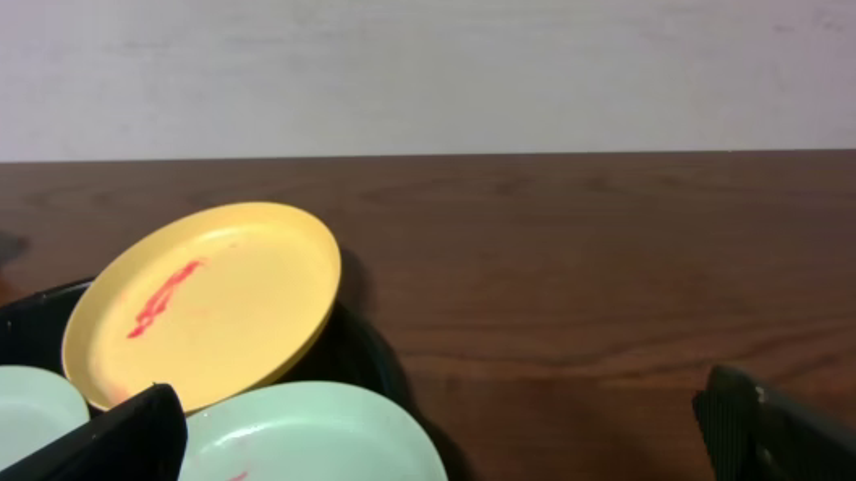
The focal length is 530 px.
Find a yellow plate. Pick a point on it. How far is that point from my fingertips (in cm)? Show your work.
Where the fingertips would meet: at (426, 419), depth ≈ 9.5 cm
Yellow plate: at (206, 302), depth ≈ 36.0 cm
Forward = object depth - fingertip depth = 36.0 - 9.5 = 26.5 cm
Right of the fingertips ≈ -15.2 cm
Down from the fingertips ≈ 1.7 cm
Total distance = sqrt(forward^2 + right^2 + down^2) = sqrt(26.5^2 + (-15.2)^2 + 1.7^2) = 30.6 cm
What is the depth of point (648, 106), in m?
0.57
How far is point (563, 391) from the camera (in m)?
0.31
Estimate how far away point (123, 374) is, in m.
0.32
